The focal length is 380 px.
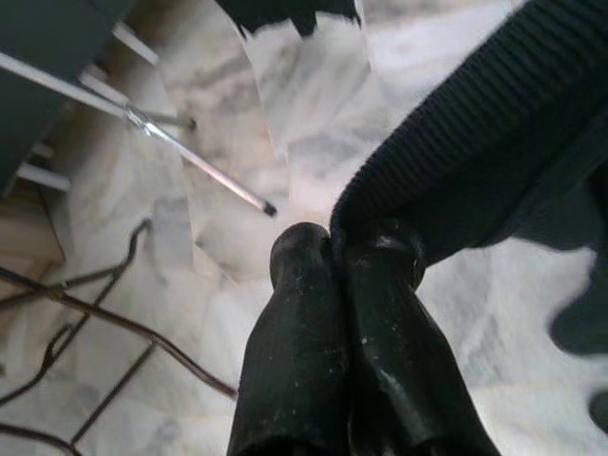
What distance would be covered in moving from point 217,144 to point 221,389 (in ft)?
2.068

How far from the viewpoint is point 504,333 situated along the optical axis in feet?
2.044

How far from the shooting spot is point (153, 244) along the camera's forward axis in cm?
108.2

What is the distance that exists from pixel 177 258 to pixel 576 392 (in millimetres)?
888

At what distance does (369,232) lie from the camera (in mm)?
86

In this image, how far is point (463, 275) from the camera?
0.678m

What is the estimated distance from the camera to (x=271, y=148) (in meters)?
0.965

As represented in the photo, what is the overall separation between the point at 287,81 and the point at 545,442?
3.008 ft

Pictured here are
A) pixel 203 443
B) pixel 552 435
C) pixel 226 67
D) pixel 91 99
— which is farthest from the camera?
pixel 226 67

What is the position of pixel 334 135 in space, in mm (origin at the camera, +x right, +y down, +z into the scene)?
(66, -222, 887)

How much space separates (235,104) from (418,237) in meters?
1.067

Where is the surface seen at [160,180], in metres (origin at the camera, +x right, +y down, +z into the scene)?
(-0.437, -0.150, 1.141)

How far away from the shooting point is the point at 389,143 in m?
0.077

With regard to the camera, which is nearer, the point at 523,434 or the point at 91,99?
the point at 523,434

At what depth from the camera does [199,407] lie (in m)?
0.874

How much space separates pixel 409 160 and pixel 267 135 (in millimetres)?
943

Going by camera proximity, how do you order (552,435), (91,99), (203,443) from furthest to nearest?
(203,443) → (91,99) → (552,435)

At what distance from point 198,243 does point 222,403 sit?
394 mm

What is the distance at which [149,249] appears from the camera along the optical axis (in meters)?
1.087

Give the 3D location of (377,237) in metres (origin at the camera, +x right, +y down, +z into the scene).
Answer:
(0.016, 0.002, 0.084)

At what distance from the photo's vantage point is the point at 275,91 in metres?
1.005

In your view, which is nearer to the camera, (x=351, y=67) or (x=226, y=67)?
(x=351, y=67)

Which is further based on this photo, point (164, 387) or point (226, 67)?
point (226, 67)
